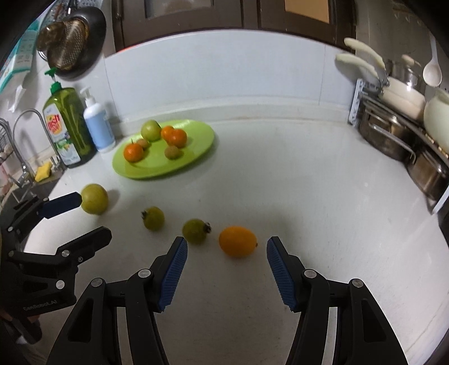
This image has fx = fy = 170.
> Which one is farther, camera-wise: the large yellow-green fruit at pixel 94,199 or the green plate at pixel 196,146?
The green plate
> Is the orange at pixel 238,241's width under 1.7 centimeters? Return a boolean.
False
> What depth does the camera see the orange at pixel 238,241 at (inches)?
6.4 inches
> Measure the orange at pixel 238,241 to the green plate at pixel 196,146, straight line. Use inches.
8.5 inches
